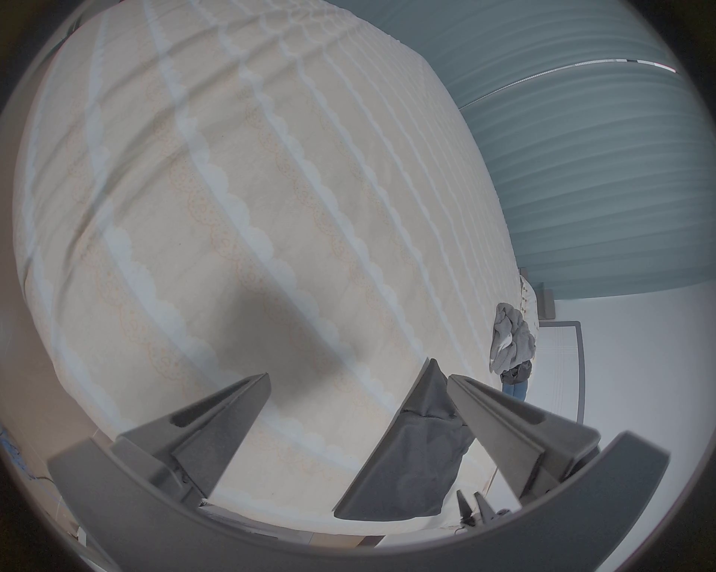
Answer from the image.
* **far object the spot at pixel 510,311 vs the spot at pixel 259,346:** the spot at pixel 510,311
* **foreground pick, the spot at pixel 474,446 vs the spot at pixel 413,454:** the spot at pixel 413,454
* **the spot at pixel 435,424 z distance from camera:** 22.6 cm
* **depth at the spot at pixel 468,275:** 37.1 cm
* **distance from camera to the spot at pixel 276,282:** 13.4 cm
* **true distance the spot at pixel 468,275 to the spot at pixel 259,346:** 39.7 cm
